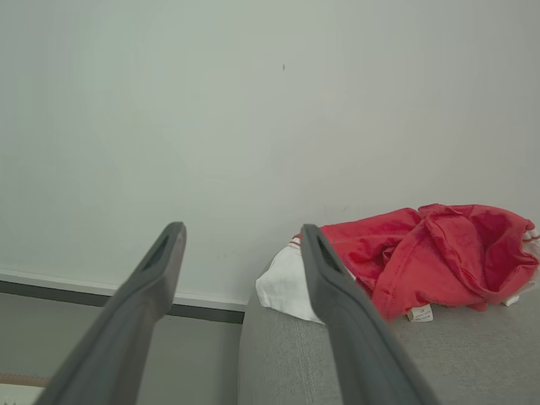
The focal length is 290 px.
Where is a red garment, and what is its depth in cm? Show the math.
Pixel: (434, 254)
Edges: (425, 206), (435, 302)
Span in pixels = sqrt((435 - 425)^2 + (302 - 206)^2) = 97 px
Actual span: about 11.0 cm
Distance = focal length * actual span / span in pixels = 290 * 11.0 / 97 = 32.9 cm
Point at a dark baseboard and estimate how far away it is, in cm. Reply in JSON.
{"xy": [224, 316], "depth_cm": 74.4}
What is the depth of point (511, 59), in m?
0.48
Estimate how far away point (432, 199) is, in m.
0.60
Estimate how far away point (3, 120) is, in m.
0.54
